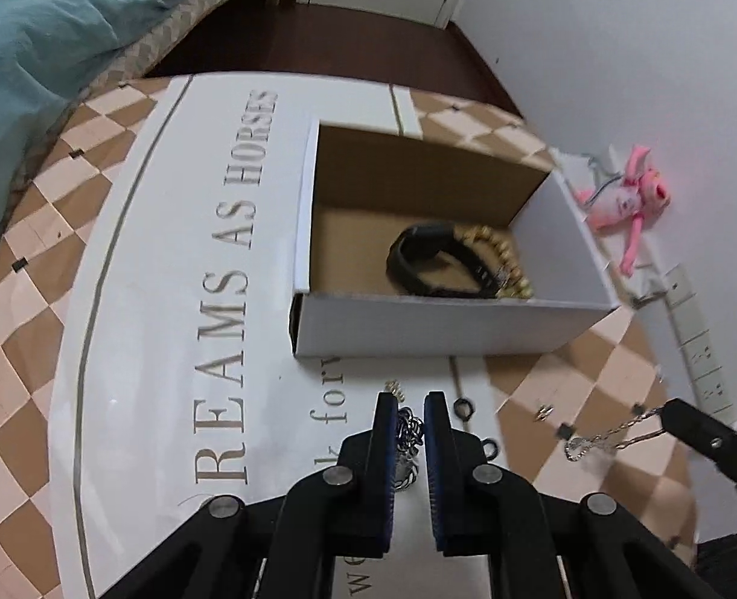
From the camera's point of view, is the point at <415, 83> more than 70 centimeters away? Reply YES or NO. YES
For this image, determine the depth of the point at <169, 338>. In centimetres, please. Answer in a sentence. That's 18.9 centimeters.
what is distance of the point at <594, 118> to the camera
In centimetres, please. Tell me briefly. About 85.8 centimeters.
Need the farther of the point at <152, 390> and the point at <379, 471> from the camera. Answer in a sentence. I'd go with the point at <152, 390>.
